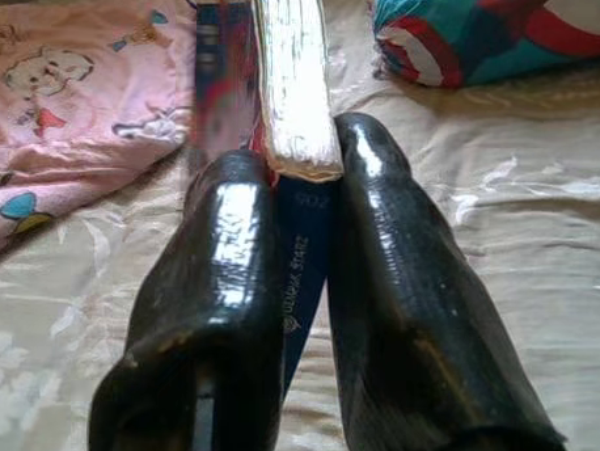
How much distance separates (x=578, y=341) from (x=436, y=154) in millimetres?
311

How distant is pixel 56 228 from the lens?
672mm

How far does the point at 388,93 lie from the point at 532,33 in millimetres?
221

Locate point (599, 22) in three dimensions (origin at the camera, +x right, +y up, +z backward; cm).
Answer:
(42.1, 28.6, -74.0)

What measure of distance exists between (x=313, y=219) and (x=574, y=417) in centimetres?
45.1

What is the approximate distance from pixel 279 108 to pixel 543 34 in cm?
79.5

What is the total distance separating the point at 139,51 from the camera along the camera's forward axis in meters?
1.008

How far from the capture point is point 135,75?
936 mm

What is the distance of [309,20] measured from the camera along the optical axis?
0.103 m

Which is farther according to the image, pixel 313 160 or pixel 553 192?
pixel 553 192

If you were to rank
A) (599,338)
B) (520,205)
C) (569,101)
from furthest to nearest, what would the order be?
(569,101)
(520,205)
(599,338)

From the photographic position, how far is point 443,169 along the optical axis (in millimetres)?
692

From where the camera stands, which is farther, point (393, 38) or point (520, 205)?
point (393, 38)

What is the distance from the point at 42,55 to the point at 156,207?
0.574 m

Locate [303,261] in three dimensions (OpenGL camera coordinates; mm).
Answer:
(0, -6, -81)

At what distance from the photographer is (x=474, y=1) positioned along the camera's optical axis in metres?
0.739

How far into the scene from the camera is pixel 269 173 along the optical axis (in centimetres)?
7.6

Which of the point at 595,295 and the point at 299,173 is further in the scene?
the point at 595,295

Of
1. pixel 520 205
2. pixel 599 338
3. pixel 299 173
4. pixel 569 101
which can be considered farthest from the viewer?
pixel 569 101

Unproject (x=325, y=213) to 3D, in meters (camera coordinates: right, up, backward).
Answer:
(0.004, 0.002, -0.078)

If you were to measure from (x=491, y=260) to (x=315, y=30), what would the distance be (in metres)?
0.525

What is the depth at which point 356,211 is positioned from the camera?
0.229ft

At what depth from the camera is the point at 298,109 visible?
0.084m
